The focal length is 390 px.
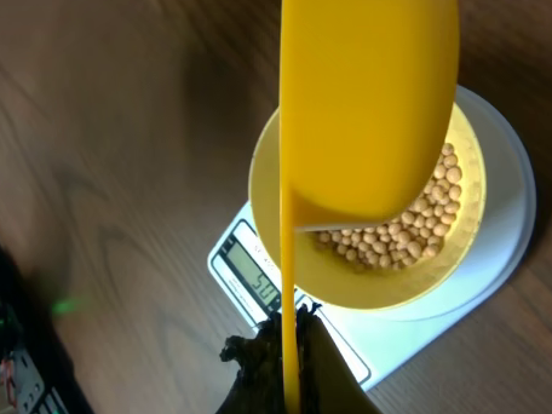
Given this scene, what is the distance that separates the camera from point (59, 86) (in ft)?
1.465

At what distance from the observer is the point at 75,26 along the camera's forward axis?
0.430 meters

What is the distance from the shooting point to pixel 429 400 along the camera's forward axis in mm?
251

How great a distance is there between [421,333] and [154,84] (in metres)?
0.310

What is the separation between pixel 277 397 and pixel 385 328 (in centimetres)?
19.5

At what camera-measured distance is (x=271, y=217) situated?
0.224 metres

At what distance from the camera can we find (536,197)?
22.0cm

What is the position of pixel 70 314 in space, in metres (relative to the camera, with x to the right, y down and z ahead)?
(-0.232, 0.122, 0.445)

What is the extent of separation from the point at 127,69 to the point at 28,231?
0.816ft

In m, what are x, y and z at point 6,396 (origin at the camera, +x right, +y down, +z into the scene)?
(-0.321, 0.226, 0.466)

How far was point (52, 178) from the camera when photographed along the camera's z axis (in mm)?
457

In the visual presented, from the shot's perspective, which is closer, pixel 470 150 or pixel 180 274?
pixel 470 150

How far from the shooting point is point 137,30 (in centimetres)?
38.1

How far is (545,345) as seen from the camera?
21.9 centimetres

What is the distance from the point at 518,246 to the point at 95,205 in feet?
1.266

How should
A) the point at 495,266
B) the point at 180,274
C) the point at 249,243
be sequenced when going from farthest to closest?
the point at 180,274
the point at 249,243
the point at 495,266

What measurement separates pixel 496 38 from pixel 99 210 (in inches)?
14.98

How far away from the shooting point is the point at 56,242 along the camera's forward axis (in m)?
0.455

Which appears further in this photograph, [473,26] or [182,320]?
[182,320]

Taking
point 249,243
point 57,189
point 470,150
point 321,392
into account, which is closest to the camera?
point 321,392

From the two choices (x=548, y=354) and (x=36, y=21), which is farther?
(x=36, y=21)

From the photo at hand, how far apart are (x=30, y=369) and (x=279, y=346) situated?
1.590 feet

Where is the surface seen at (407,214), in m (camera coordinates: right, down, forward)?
(0.071, 0.004, 0.210)
